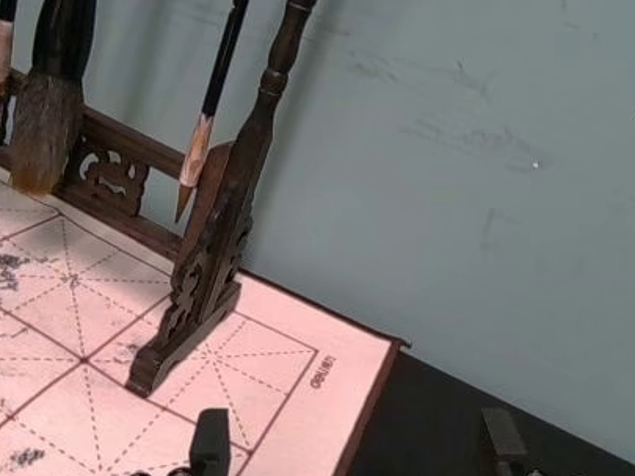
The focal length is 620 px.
Query: I need to know which of pixel (631, 113) and pixel (402, 191) is farther from the camera.
Result: Pixel (402, 191)
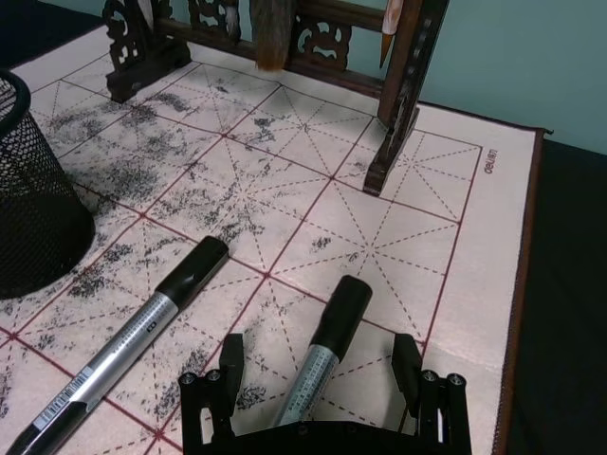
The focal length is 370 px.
Query: I need to know which of pixel (387, 159) and pixel (548, 368) is farther from the camera.
Result: Pixel (387, 159)
